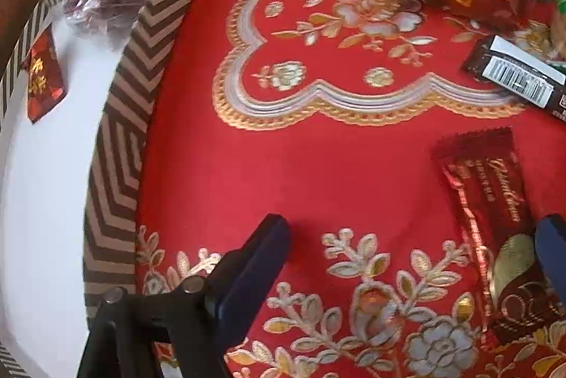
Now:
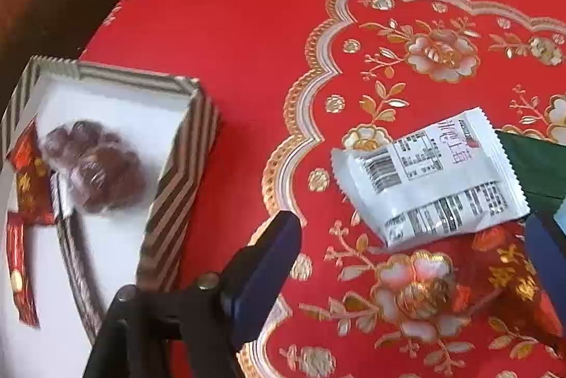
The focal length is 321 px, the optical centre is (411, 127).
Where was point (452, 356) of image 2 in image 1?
[417, 48]
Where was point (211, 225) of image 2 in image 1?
[202, 12]
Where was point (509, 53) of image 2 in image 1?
out of view
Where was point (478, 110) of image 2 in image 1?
out of view
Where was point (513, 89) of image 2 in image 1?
out of view
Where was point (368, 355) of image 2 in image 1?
[335, 57]
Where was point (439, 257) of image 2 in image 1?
out of view
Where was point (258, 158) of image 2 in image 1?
out of view
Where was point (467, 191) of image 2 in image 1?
out of view
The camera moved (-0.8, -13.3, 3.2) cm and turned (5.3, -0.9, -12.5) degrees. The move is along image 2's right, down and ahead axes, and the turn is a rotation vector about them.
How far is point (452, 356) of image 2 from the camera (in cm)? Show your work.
In image 1: (417, 48)
Lens distortion: too large to triangulate
Depth by eye ~ 12.5 cm
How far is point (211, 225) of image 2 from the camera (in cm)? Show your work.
In image 1: (202, 12)
Lens distortion: too large to triangulate
Depth by eye ~ 13.6 cm
